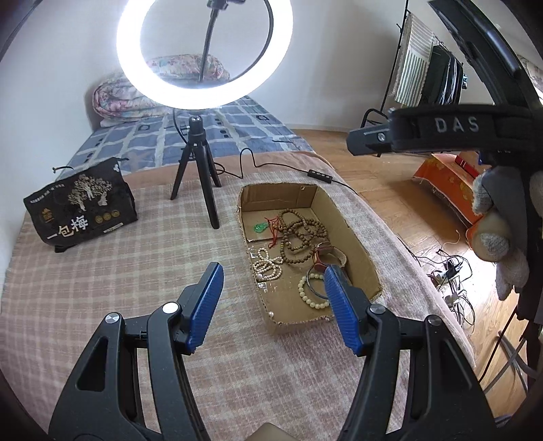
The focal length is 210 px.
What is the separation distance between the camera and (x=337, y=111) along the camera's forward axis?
1836mm

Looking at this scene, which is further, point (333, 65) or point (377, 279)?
point (333, 65)

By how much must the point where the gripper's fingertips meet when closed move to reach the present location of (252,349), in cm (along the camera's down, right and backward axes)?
(14.6, -2.6, -10.5)

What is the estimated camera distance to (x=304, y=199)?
17.43 inches

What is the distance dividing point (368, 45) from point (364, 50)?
0.072 meters

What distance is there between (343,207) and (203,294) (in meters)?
0.446

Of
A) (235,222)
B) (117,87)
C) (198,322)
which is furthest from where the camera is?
(117,87)

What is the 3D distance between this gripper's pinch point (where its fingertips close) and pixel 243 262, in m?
0.219

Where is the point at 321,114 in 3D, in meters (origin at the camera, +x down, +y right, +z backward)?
(-0.959, 0.476, -1.816)

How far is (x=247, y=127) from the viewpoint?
2.810ft

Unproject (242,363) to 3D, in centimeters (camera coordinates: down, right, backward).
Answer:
(19.4, -3.9, -21.9)

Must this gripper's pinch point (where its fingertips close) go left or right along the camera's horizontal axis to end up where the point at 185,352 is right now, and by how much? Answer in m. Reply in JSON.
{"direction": "left", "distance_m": 0.032}

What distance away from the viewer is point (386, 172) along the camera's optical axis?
1.471m

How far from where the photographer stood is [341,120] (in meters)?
1.928

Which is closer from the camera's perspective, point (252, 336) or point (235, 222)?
point (252, 336)

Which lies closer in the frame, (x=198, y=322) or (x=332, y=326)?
(x=198, y=322)

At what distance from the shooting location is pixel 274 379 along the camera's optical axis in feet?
0.673

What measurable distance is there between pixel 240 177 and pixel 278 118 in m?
1.427

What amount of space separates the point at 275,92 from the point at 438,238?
1.626 m

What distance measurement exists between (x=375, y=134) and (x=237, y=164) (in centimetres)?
48.9

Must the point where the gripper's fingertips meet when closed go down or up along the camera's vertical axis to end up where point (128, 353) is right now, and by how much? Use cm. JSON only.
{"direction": "down", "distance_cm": 2.0}

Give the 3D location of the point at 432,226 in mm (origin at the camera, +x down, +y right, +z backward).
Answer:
(81, 1018, -1036)

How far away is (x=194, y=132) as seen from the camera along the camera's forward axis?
12.58 inches

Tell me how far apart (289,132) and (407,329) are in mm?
907

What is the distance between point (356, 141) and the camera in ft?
0.430

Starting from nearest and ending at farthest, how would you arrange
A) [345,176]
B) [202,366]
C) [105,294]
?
[202,366]
[105,294]
[345,176]

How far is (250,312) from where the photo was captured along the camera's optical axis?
10.81 inches
